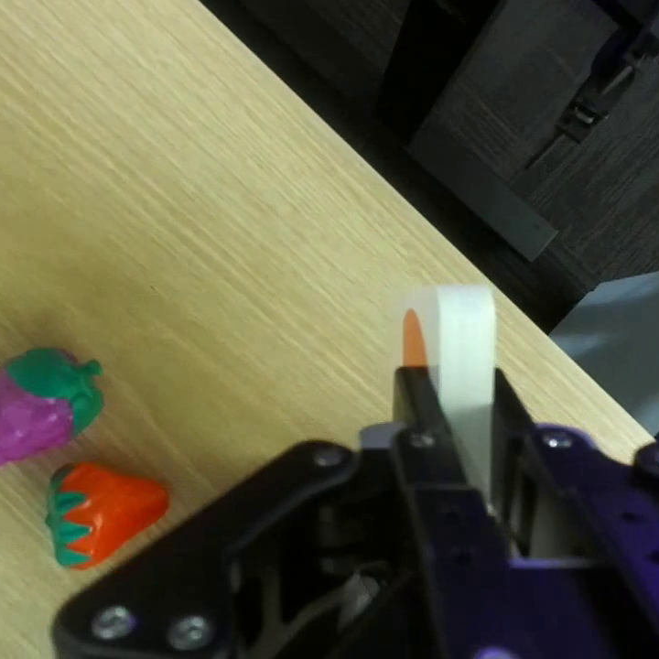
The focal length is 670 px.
Q: Tell me the distance between the toy strawberry at (103,504) and the purple toy fruit at (35,404).
A: approx. 50 mm
Q: Not the length, the width: how wide is the toy strawberry at (103,504)?
A: approx. 41 mm
